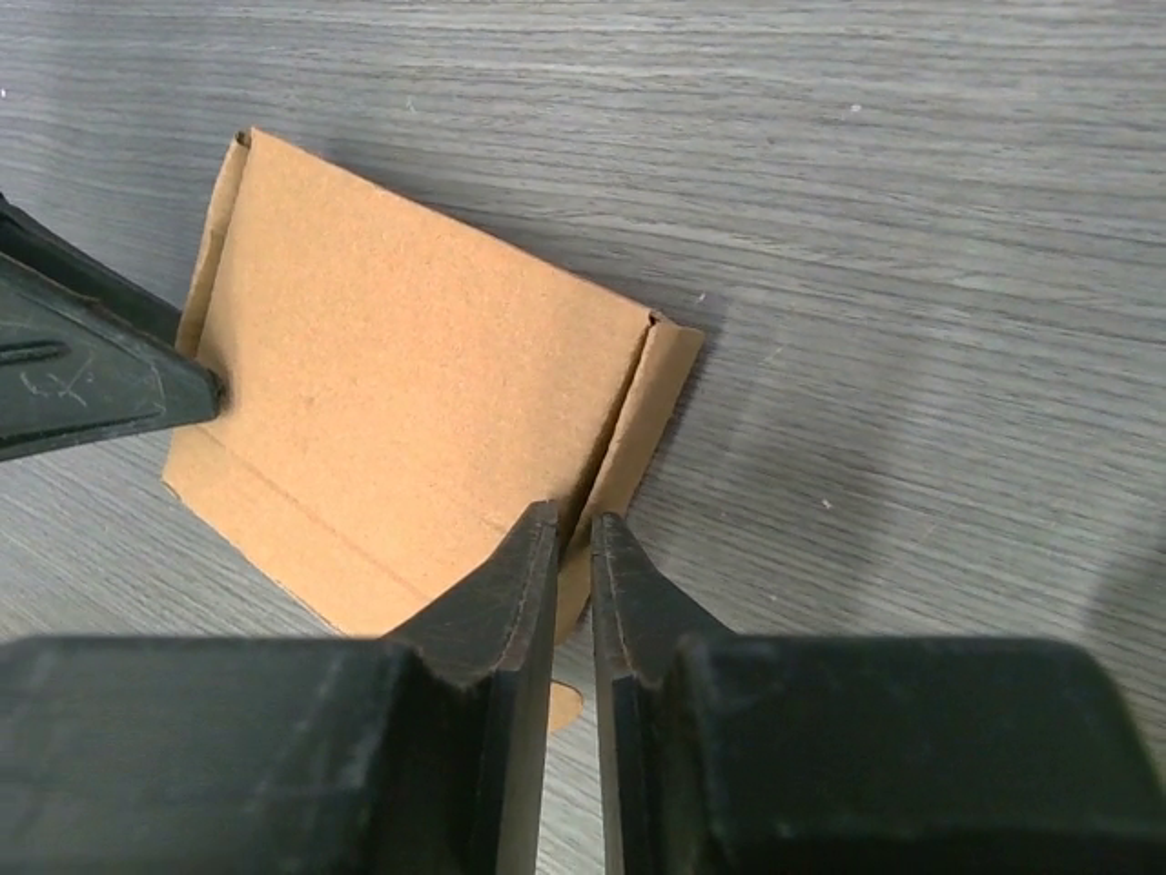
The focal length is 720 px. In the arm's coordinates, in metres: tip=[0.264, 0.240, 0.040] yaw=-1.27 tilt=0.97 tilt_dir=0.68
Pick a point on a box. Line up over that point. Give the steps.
Box: at (401, 383)
Spot straight below the gripper: (572, 522)
Error right in the picture ≈ -0.042 m
Error up in the picture ≈ 0.030 m
Picture right, in the arm's axes = (cos(yaw), sin(yaw)) = (cos(-1.27), sin(-1.27)) = (0.296, -0.955)
Picture up, in the arm's axes = (-sin(yaw), cos(yaw)) = (0.955, 0.296)
Move = error right × picture right + error up × picture up = -0.042 × (0.296, -0.955) + 0.030 × (0.955, 0.296) = (0.016, 0.049) m
Target = tip + move = (0.264, 0.240) + (0.016, 0.049) = (0.280, 0.289) m
Distance to move = √(0.016² + 0.049²) = 0.052 m
Lined up already (within 0.02 m)? 0.052 ≥ 0.02, so no
